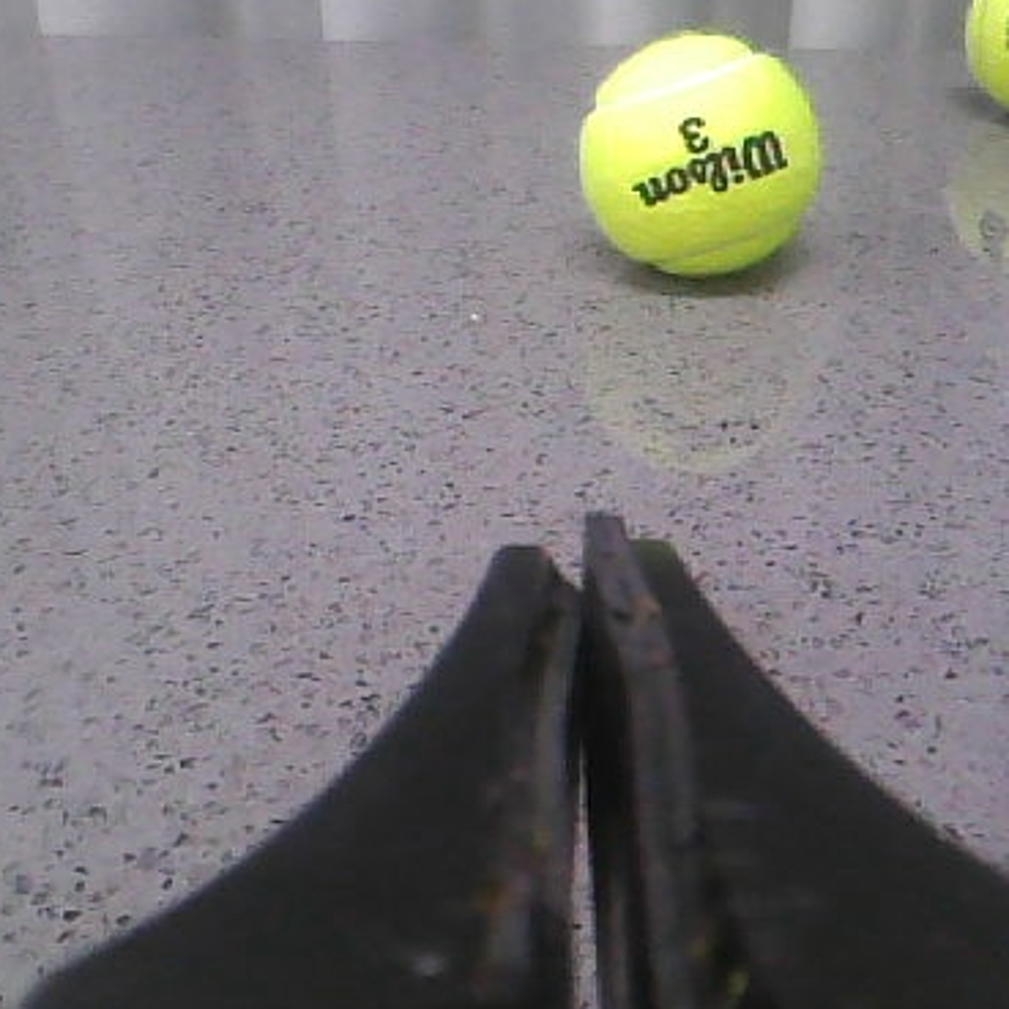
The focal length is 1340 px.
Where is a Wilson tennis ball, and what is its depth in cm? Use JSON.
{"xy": [698, 135], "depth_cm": 35.2}
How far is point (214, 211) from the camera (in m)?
0.443
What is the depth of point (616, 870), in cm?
9.7
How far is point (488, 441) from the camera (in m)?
0.304
